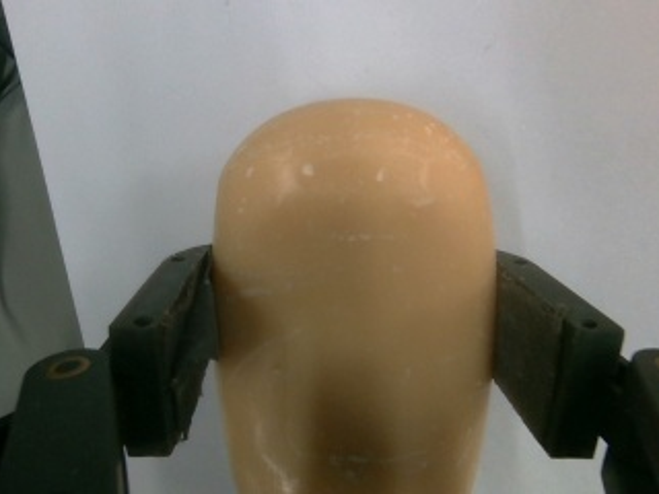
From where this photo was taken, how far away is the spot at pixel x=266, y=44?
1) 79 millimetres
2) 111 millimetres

2)

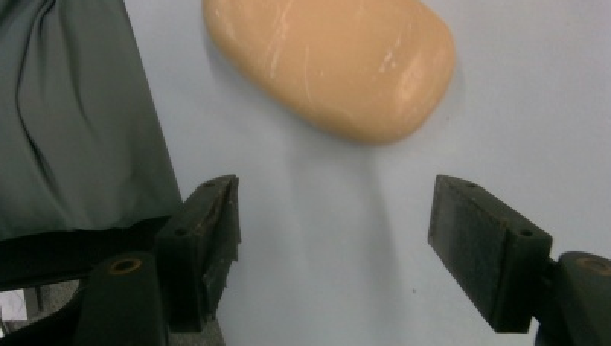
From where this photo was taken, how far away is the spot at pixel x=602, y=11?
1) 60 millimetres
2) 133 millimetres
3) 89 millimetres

2)

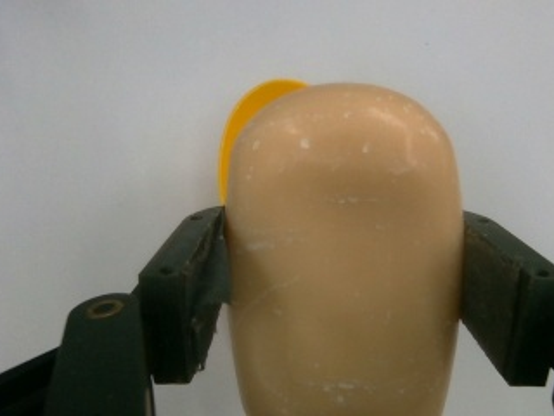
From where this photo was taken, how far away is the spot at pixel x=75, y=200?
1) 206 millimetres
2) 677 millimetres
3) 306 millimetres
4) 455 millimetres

1)

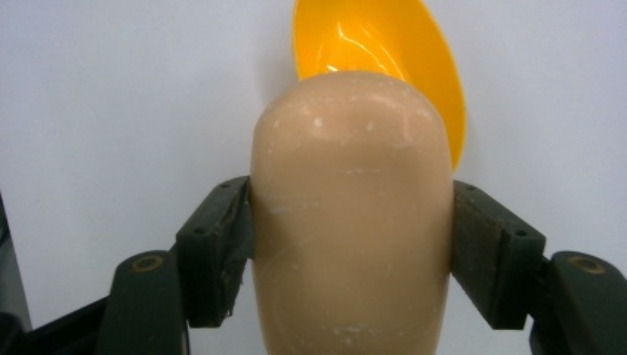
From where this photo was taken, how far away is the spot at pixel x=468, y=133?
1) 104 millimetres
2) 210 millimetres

2)

